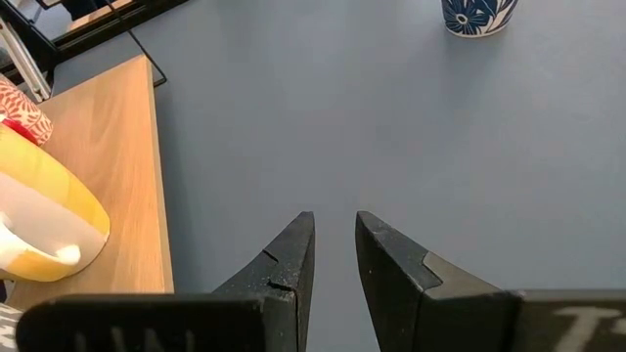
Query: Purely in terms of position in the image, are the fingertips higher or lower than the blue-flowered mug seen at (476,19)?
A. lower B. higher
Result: A
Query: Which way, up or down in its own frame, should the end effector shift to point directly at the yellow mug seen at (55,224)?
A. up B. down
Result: B
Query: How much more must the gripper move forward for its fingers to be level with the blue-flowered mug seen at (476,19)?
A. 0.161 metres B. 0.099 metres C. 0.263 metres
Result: C
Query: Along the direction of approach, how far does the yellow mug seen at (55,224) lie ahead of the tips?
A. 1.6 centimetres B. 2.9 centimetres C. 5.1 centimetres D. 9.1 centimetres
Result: D
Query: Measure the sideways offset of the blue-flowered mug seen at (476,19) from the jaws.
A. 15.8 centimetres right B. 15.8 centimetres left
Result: A
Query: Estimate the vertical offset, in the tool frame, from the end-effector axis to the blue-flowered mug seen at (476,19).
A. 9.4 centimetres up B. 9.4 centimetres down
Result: A
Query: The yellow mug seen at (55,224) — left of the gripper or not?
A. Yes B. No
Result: A
